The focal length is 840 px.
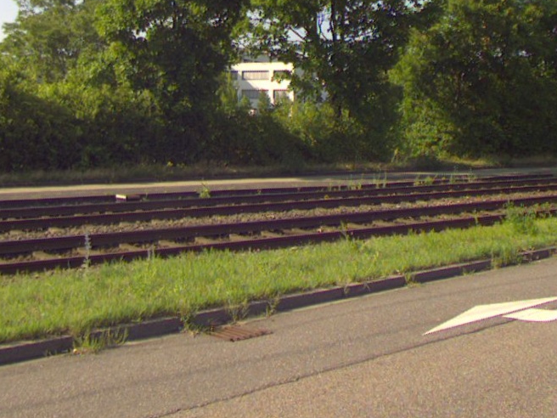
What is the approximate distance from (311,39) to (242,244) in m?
20.8

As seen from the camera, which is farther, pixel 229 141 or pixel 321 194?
pixel 229 141

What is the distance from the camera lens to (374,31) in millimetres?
31806

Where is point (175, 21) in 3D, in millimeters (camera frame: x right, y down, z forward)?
(-3301, -5766, 26503)

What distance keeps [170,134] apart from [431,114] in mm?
14964

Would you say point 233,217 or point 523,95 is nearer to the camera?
point 233,217

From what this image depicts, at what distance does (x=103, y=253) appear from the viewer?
10.8 metres

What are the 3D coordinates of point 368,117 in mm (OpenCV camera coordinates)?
(3346, -3356, 32620)

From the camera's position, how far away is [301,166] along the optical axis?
28012 mm

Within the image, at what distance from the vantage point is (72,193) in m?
18.3

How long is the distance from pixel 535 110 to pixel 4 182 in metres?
26.5

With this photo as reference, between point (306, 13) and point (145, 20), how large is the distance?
793cm

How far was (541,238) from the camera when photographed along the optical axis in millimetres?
11269

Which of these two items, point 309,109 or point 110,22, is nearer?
point 110,22

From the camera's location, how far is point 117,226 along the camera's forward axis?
13181mm

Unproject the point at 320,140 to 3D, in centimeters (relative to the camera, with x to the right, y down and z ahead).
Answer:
(149, -240, 3118)

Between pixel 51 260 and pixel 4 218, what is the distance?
17.4 ft

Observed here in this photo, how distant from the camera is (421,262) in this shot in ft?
30.9

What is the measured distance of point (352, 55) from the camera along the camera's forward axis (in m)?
31.2

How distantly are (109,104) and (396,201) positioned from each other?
9.65 m

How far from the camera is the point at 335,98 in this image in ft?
107

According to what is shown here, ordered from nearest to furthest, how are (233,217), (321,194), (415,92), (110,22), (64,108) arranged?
(233,217)
(321,194)
(64,108)
(110,22)
(415,92)

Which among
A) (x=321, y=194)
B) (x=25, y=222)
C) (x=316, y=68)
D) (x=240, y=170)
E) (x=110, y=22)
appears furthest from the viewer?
(x=316, y=68)
